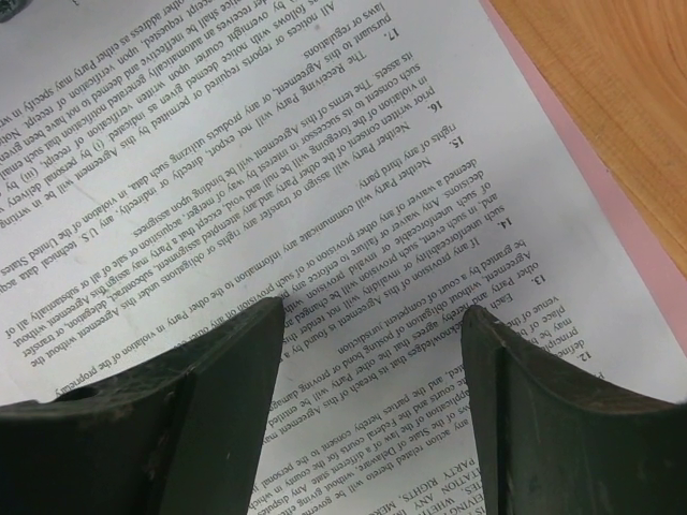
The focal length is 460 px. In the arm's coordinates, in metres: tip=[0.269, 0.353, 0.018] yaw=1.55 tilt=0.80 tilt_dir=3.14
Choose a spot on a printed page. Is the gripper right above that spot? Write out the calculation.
Printed page: pixel (292, 161)
Where the gripper would land: (370, 308)
Gap right in the image ≈ -0.024 m
Gap up in the image ≈ 0.049 m
Image right, in the arm's axes = (cos(yaw), sin(yaw)) = (cos(1.55), sin(1.55)) = (0.021, 1.000)
Image up, in the arm's axes = (-sin(yaw), cos(yaw)) = (-1.000, 0.021)
Move = gap right × image right + gap up × image up = -0.024 × (0.021, 1.000) + 0.049 × (-1.000, 0.021) = (-0.050, -0.023) m
Target = tip + move = (0.269, 0.353) + (-0.050, -0.023) = (0.219, 0.330) m
Distance to move = √((-0.050)² + (-0.023)²) = 0.055 m
Lined up (within 0.02 m)? 0.055 ≥ 0.02, so no
